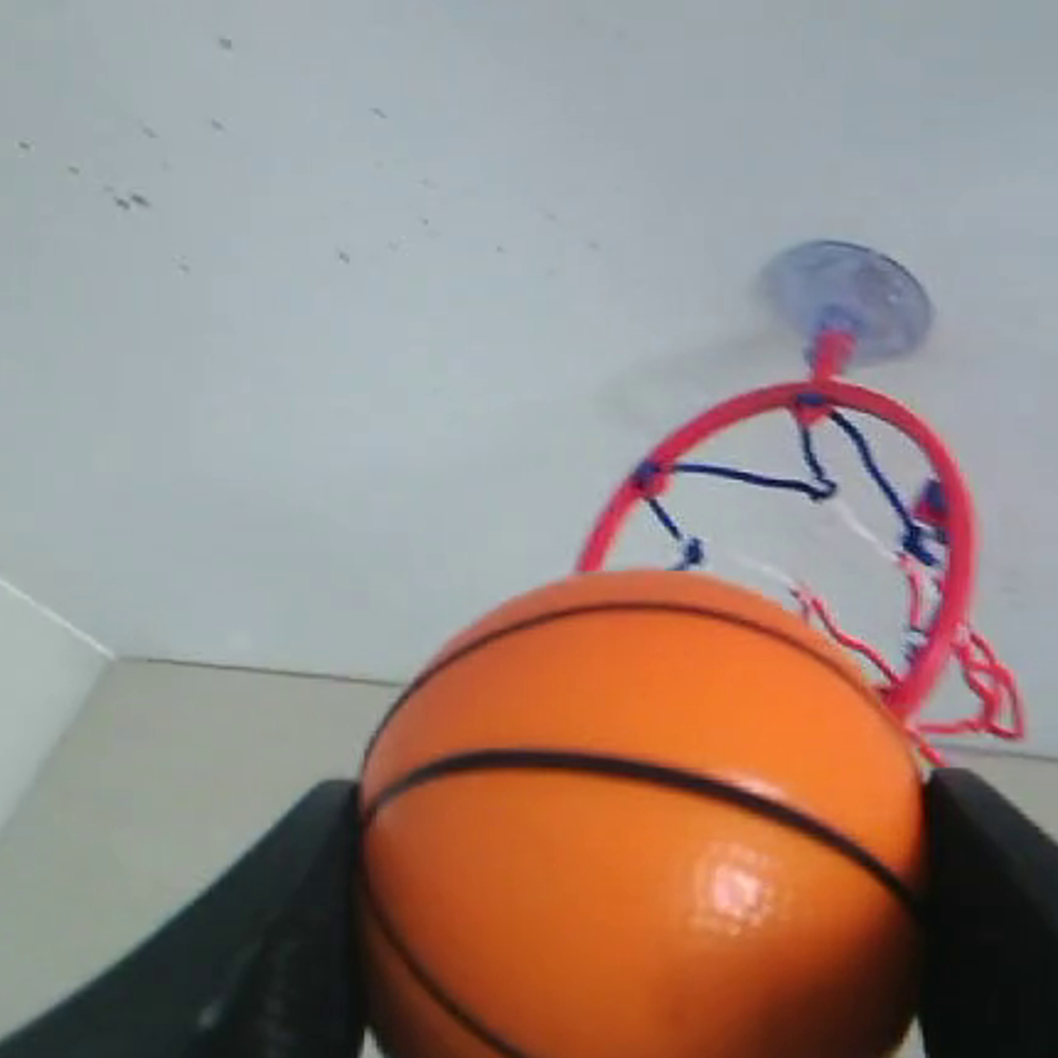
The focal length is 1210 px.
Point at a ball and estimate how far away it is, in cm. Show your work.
Location: (640, 798)
Endpoints: (365, 875), (921, 875)
Size in the image = 921 - 365 = 556 px
Actual size ≈ 4.8 cm
Distance from the camera = focal length · actual size / size in the image = 1210 · 4.8 / 556 = 10.4 cm
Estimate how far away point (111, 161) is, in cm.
36.7
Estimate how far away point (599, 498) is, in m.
0.425
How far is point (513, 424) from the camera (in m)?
0.407
